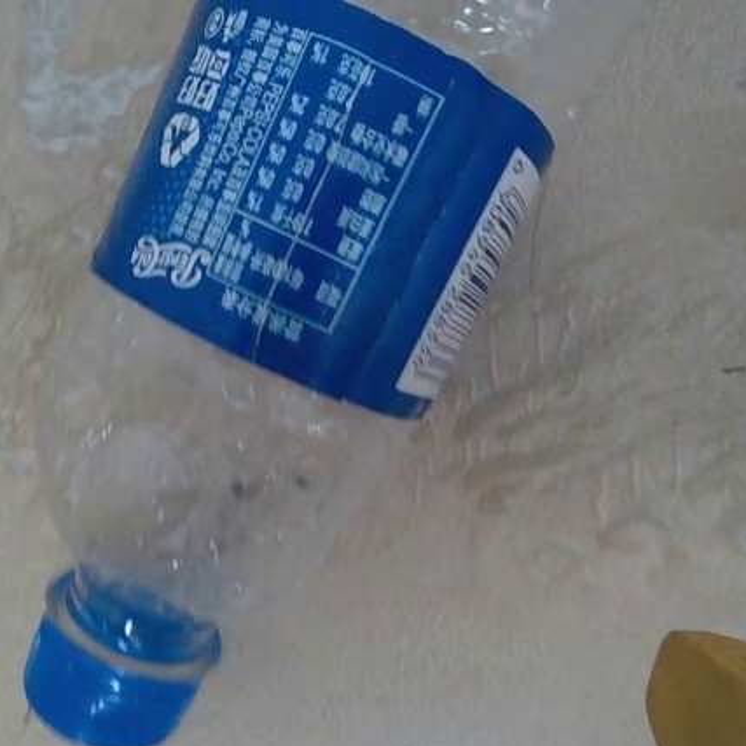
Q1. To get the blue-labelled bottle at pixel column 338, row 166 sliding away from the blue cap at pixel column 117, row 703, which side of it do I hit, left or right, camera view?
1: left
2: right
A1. 1

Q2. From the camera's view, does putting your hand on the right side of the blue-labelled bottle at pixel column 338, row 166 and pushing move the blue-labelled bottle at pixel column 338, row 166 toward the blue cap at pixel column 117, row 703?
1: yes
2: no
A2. 1

